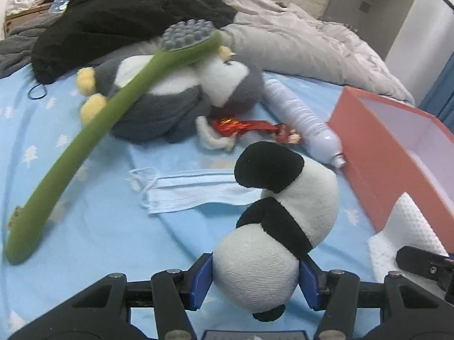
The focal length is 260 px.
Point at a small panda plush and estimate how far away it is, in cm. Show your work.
Location: (294, 214)
Edge pixels: (227, 298), (305, 157)
Size in pixels = √((305 - 227)² + (298 - 157)²) = 161 px
Real size ≈ 8.8 cm
Depth = focal length · real size / size in pixels = 260 · 8.8 / 161 = 14.2 cm
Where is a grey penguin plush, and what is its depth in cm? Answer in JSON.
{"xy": [220, 85], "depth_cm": 38.4}
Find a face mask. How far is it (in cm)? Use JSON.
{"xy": [178, 191], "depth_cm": 31.4}
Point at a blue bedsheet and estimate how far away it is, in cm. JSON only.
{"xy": [100, 232], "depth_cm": 25.2}
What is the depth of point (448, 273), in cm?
12.0
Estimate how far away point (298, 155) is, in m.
0.147
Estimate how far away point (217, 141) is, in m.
0.379
